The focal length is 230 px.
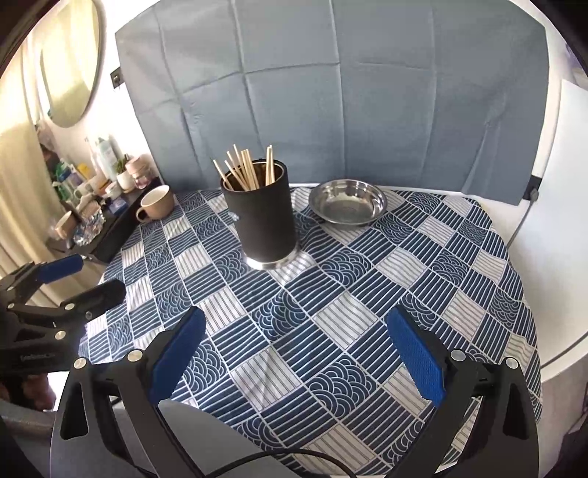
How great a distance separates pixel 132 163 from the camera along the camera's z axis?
54.9 centimetres

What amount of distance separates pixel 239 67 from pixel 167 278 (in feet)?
1.592

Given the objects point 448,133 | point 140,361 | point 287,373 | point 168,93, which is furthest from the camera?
point 168,93

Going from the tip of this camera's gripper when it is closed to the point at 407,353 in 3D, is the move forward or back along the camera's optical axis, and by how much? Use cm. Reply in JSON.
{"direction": "back", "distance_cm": 4.3}

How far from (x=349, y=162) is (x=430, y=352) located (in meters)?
0.509

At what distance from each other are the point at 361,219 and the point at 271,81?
0.361 m

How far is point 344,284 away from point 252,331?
167 millimetres

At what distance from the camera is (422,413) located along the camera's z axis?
203mm

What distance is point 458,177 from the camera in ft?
1.497

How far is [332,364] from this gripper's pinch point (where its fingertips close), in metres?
0.206

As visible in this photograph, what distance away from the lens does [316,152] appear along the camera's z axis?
1.665 feet

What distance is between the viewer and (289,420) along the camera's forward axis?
0.752ft

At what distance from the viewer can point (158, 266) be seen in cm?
44.8

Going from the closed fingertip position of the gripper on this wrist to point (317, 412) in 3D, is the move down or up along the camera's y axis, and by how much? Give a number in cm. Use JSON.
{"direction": "down", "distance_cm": 18.1}

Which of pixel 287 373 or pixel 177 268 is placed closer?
pixel 287 373

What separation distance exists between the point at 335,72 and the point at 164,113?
0.458 m

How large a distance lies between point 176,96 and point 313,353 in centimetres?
64.6

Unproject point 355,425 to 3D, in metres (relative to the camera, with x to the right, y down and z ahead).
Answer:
(0.079, 0.232, 0.213)

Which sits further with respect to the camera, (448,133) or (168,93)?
(168,93)

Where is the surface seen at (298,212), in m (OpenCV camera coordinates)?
(0.011, -0.074, 0.516)

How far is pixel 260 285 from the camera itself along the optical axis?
0.389 meters

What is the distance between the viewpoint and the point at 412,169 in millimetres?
484

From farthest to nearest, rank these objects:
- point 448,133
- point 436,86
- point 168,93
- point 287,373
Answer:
point 168,93, point 448,133, point 436,86, point 287,373

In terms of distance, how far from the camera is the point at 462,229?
418 millimetres

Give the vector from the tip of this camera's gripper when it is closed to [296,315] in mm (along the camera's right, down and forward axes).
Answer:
(3, 74, 211)

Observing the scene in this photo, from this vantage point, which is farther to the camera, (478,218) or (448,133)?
(478,218)

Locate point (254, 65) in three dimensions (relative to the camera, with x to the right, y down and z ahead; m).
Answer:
(-0.083, -0.384, 0.367)
